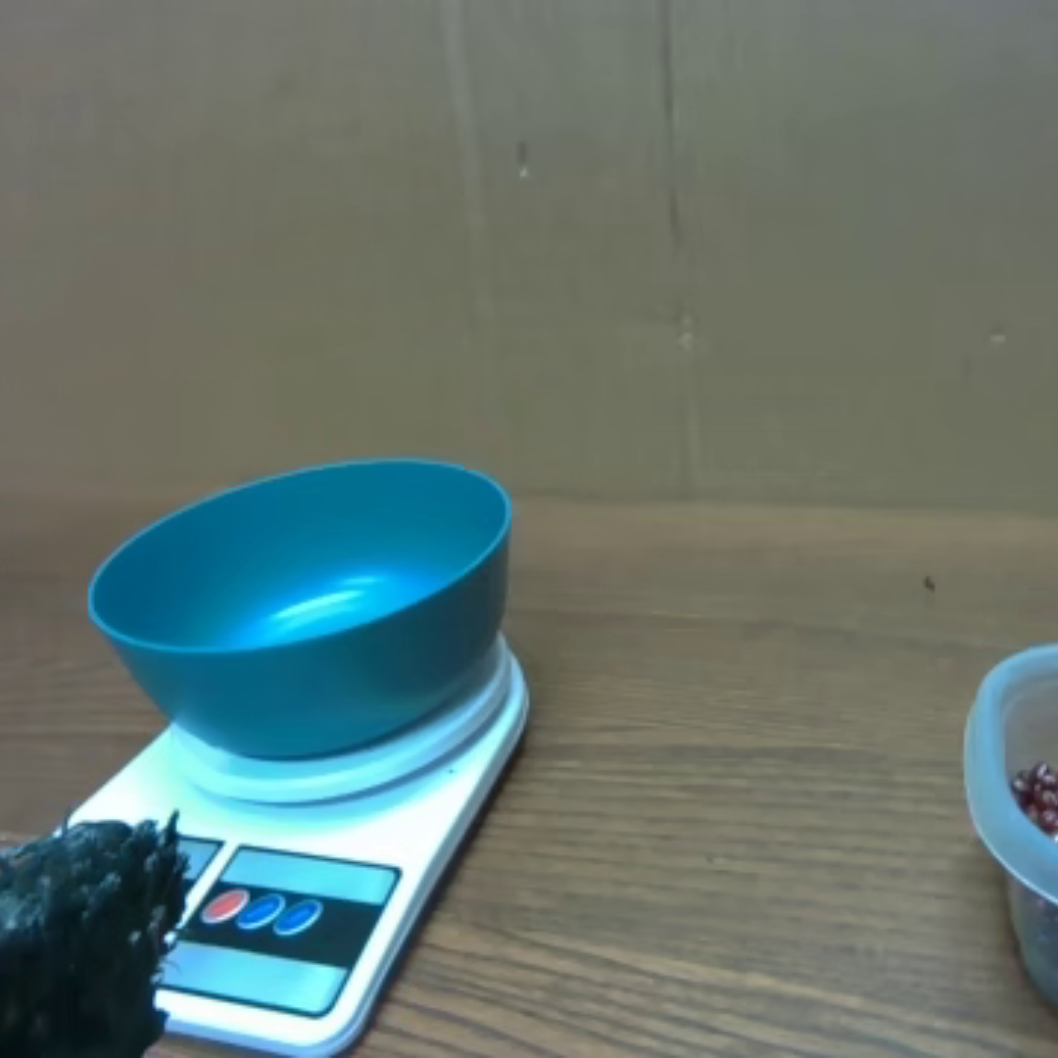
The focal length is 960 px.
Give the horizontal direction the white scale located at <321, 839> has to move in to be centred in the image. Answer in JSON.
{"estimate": "right"}
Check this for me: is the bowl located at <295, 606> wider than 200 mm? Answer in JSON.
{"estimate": false}
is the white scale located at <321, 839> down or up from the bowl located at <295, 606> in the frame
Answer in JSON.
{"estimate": "down"}
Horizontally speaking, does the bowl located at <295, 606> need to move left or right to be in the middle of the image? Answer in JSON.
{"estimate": "right"}
